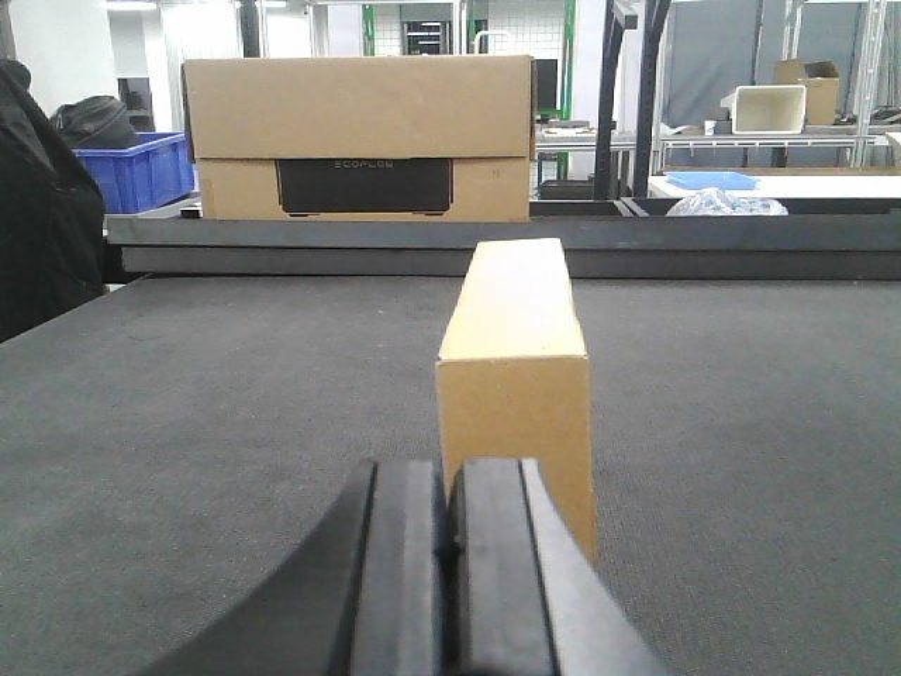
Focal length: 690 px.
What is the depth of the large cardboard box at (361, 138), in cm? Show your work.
Real span ≈ 45.6 cm
Edge pixels: (192, 138), (531, 138)
Apparent span = 531 − 192 = 339 px
Distance from the camera = focal length × real span / apparent span = 690 × 45.6 / 339 = 92.8 cm
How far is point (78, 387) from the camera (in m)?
0.612
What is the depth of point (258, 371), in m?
0.637
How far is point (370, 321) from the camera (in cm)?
77.3
